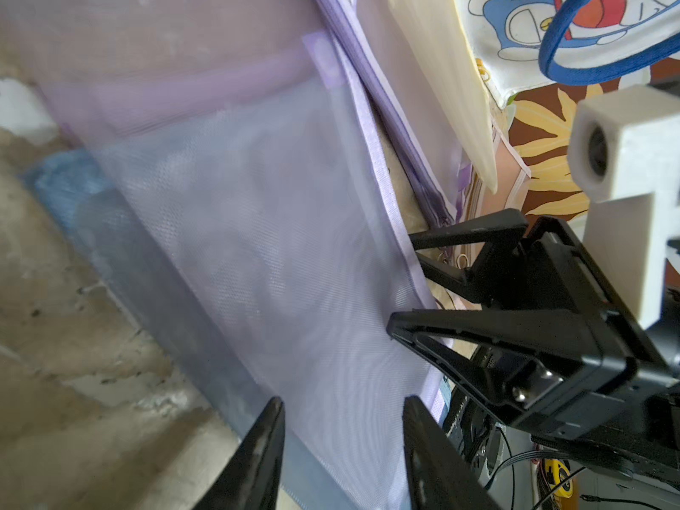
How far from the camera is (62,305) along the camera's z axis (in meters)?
0.073

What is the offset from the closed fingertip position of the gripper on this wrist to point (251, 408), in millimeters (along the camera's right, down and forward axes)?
(-36, 7, 17)

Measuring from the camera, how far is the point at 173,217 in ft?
0.296

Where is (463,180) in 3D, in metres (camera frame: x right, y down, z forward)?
(0.110, -0.062, 0.250)

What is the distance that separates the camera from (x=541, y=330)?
0.116 metres

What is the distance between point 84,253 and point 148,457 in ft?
0.192

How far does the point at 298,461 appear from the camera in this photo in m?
0.129

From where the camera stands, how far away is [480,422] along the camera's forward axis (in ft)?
0.982

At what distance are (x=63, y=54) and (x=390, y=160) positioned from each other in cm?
15.2

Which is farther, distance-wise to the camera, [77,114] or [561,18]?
[561,18]

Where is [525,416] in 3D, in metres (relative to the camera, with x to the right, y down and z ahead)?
(0.088, 0.072, 0.135)

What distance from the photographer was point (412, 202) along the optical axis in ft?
0.697

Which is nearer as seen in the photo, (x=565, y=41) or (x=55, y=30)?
(x=55, y=30)

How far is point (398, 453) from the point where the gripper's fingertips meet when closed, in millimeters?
107

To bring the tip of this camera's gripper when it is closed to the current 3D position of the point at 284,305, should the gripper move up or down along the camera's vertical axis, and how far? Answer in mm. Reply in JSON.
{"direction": "up", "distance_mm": 29}

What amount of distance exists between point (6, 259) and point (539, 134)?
0.661 meters

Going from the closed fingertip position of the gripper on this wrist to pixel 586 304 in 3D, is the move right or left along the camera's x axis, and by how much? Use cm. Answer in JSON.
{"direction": "right", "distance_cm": 10.4}

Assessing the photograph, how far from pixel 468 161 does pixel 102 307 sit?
0.881ft

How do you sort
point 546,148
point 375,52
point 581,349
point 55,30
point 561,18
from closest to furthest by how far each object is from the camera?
1. point 55,30
2. point 581,349
3. point 375,52
4. point 561,18
5. point 546,148

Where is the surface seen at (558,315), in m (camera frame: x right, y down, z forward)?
(0.092, 0.024, 0.119)

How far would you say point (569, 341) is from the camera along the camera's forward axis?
0.361ft

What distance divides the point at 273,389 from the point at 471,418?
25.6cm

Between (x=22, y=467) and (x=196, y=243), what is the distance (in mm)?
63

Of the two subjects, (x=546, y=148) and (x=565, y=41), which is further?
(x=546, y=148)

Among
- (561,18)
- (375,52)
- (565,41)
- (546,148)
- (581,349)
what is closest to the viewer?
(581,349)

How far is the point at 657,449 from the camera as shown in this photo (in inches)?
9.61

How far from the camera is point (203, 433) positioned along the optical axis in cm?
9.9
